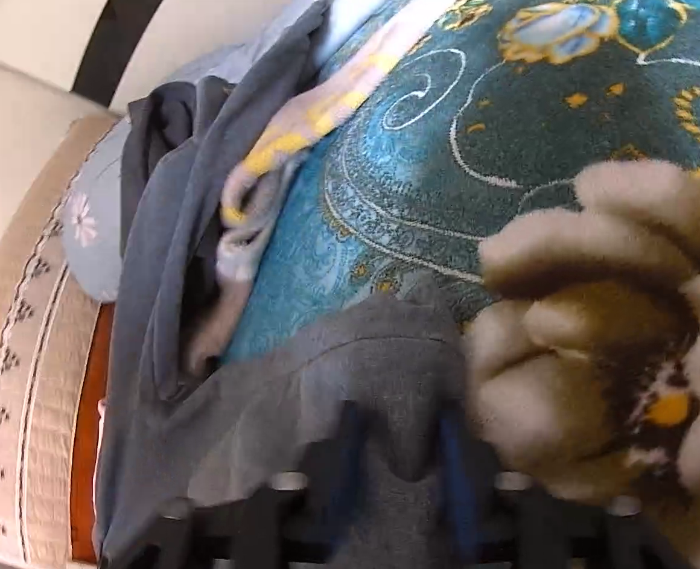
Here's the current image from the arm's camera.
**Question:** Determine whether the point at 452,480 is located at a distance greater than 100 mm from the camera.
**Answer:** no

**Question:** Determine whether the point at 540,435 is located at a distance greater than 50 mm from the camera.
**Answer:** yes

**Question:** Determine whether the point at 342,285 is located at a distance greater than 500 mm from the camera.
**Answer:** no

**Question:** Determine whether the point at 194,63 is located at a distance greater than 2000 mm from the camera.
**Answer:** no

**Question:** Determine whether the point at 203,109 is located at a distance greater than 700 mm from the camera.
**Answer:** no

